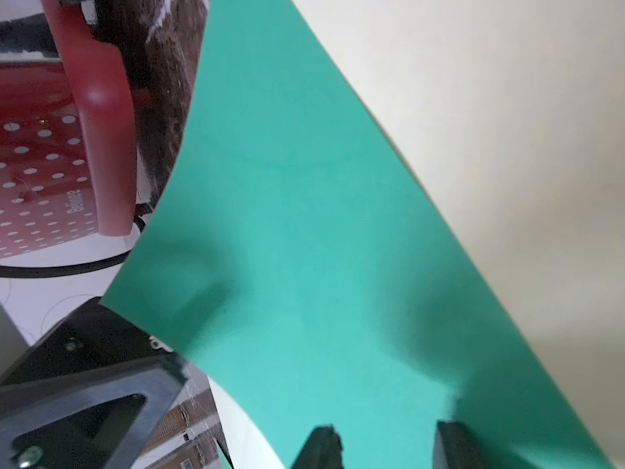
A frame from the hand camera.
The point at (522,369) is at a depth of 68 millimeters.
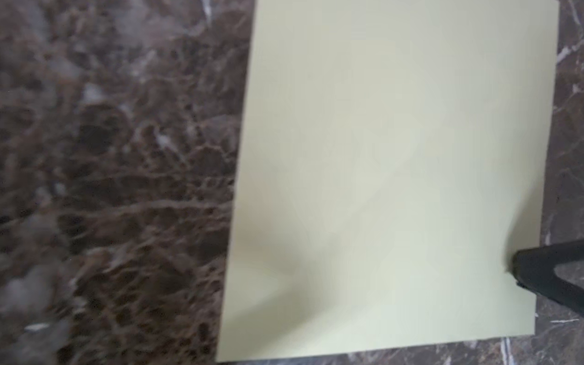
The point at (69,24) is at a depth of 86 millimeters.
